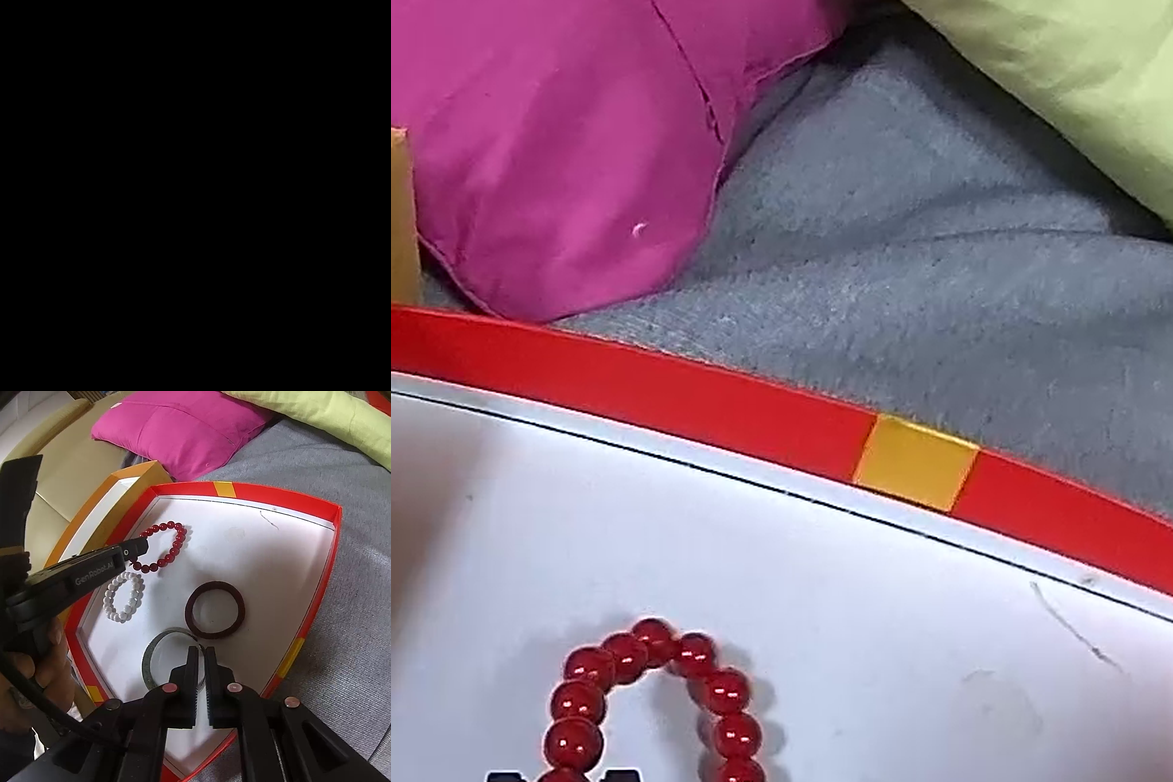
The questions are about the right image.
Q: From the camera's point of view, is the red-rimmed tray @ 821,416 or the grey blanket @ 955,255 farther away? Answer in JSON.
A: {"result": "grey blanket"}
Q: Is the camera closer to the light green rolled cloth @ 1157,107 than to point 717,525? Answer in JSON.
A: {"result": false}
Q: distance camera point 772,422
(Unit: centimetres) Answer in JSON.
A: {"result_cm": 18.8}
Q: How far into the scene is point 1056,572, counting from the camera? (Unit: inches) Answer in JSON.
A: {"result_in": 7.9}
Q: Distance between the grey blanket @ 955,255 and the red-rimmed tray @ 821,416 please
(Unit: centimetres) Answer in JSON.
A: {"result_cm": 14.7}
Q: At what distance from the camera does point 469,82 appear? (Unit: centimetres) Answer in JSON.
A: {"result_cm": 21.8}
